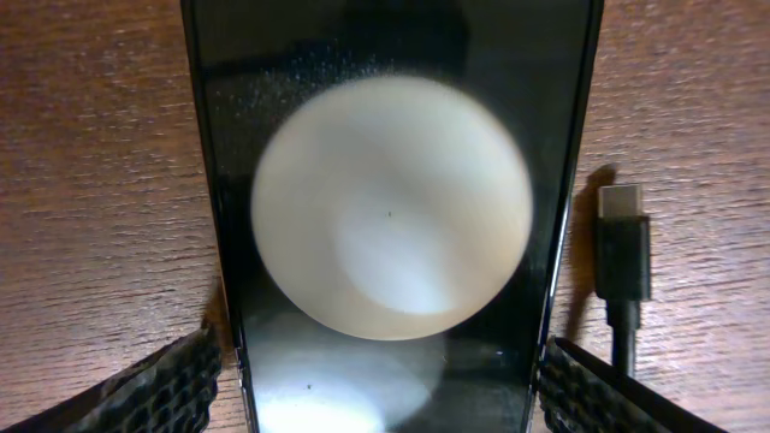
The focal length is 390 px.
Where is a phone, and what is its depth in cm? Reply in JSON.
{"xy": [330, 380], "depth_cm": 9.2}
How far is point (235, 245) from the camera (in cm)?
7.9
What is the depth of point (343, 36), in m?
0.067
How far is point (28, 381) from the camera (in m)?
0.100
